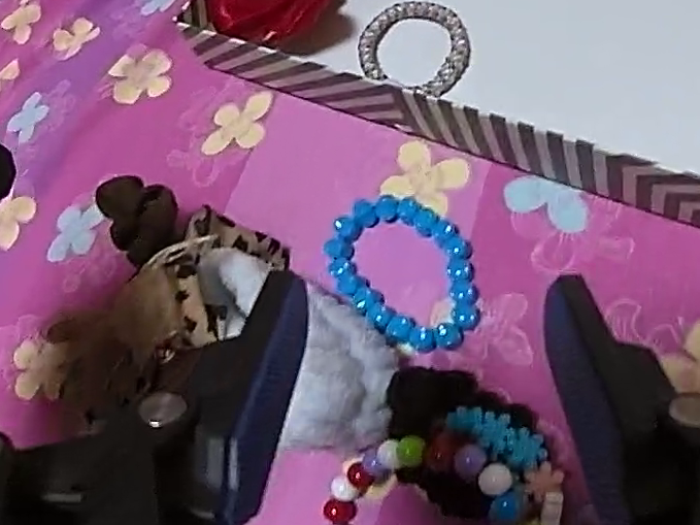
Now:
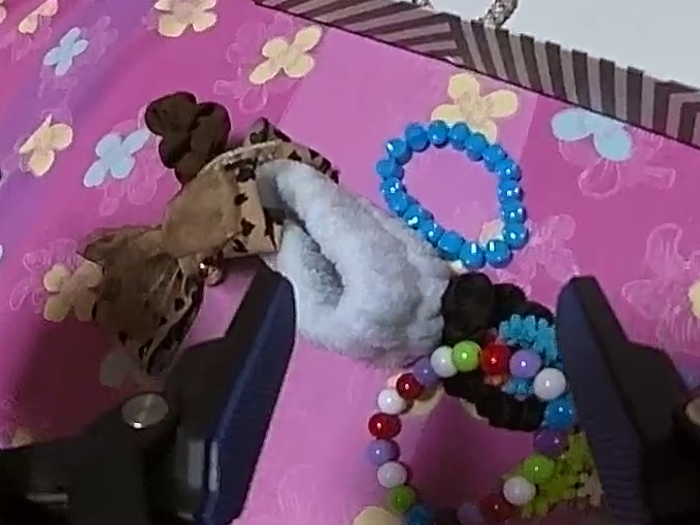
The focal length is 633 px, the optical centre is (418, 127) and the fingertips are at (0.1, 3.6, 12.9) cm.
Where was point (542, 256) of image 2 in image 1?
[494, 336]
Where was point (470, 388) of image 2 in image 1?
[422, 475]
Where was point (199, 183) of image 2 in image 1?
[144, 276]
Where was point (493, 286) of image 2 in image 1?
[440, 375]
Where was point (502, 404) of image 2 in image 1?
[451, 494]
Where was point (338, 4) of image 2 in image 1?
[286, 72]
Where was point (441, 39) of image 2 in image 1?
[387, 109]
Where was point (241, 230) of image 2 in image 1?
[185, 326]
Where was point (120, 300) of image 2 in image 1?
[85, 379]
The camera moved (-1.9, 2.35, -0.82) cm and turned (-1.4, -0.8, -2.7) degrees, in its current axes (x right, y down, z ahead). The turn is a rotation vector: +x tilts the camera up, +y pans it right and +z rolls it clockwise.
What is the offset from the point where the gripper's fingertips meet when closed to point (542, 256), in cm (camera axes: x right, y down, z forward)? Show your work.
Match in image 1: (494, 336)
Lens distortion: too large to triangulate
Depth by eye ≈ 22.5 cm
Right of the camera ≈ 4.6 cm
Down from the camera ≈ 4.7 cm
Offset = (right, down, depth) − fingertips = (4.6, 4.7, 22.5) − (0.1, 3.6, 12.9) = (4.5, 1.1, 9.6) cm
Would closing now pinch that exact spot? no
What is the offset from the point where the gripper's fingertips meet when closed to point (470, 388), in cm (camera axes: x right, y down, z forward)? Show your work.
Match in image 1: (422, 475)
Lens distortion: too large to triangulate
Depth by eye ≈ 19.3 cm
Right of the camera ≈ 1.7 cm
Down from the camera ≈ 8.5 cm
Offset = (right, down, depth) − fingertips = (1.7, 8.5, 19.3) − (0.1, 3.6, 12.9) = (1.6, 4.9, 6.4) cm
Would closing now pinch that exact spot? no
